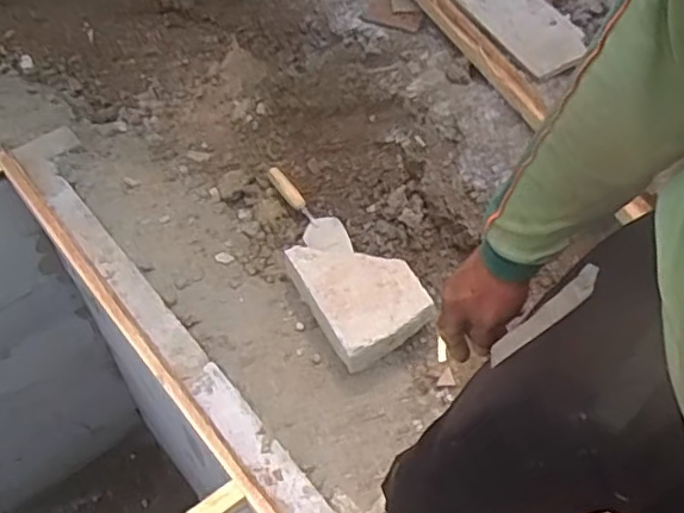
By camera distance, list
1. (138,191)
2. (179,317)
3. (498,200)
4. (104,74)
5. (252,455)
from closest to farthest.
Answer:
1. (498,200)
2. (252,455)
3. (179,317)
4. (138,191)
5. (104,74)

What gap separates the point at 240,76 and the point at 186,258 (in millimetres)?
497

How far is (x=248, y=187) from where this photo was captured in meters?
1.545

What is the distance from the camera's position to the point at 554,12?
1.590 meters

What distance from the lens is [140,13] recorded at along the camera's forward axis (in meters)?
1.703

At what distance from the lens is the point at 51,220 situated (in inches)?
53.95

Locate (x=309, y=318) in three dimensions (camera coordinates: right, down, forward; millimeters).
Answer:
(-65, 124, 1391)

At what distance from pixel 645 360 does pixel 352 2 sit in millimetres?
1299

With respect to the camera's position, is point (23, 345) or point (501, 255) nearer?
point (501, 255)

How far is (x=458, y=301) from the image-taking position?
2.101 feet

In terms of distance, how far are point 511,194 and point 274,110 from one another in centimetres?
114.4

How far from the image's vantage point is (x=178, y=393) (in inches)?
48.67

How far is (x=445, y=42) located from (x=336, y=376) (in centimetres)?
74.6

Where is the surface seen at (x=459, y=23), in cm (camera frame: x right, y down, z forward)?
(24.3, -48.0, 147.2)

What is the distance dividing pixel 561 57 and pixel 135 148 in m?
0.942

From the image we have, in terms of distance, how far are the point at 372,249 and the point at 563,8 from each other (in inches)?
28.32

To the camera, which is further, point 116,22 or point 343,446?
point 116,22

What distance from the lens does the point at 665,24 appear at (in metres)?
0.383

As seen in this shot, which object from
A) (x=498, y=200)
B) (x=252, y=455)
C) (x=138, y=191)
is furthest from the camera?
(x=138, y=191)

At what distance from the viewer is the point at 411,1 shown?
1.572 m

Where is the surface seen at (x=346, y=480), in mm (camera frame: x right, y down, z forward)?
(8, 396, 1214)

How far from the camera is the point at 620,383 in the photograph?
470 mm

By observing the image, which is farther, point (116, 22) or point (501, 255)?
point (116, 22)
